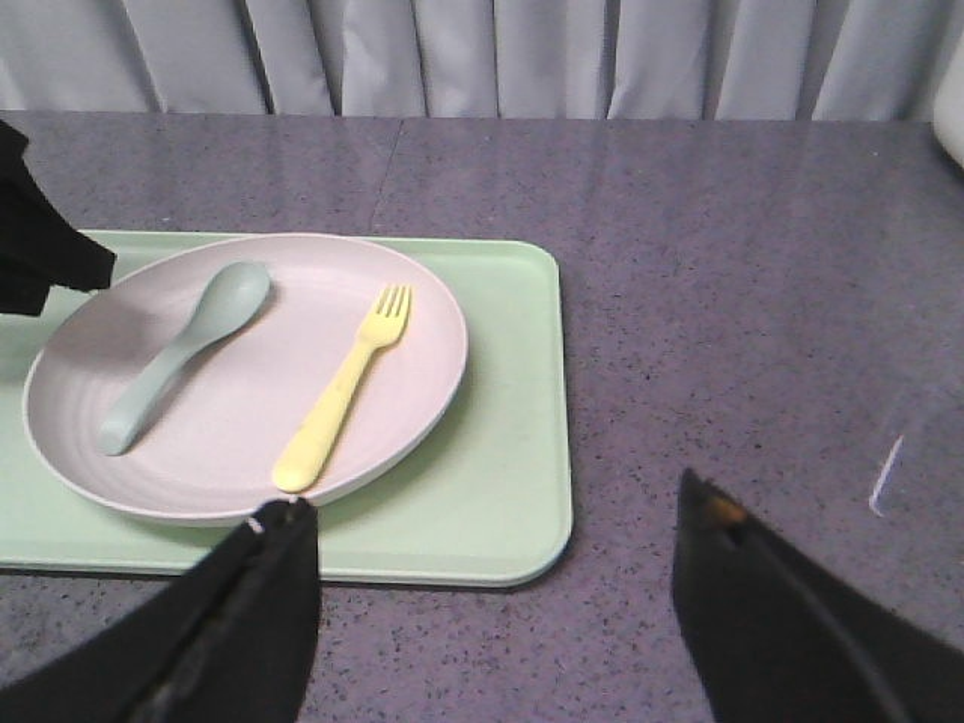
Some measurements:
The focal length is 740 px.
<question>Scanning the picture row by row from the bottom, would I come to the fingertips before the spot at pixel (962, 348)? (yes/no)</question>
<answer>yes</answer>
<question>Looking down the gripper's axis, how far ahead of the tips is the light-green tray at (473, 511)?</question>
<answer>20.0 cm</answer>
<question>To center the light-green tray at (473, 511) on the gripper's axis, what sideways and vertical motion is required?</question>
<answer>0.6 cm left; 12.4 cm down</answer>
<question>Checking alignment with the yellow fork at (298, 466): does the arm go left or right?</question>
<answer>left</answer>
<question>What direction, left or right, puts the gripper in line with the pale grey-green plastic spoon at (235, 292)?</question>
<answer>left</answer>
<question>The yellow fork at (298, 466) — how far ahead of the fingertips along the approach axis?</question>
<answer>21.9 cm</answer>
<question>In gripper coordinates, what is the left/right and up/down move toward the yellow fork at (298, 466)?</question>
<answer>9.1 cm left; 11.1 cm down</answer>
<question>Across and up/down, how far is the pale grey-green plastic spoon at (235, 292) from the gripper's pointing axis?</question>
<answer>15.8 cm left; 6.4 cm down</answer>
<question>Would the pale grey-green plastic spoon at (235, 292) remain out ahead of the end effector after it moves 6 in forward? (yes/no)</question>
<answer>yes</answer>
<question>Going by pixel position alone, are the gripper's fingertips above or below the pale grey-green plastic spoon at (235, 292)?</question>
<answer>below</answer>
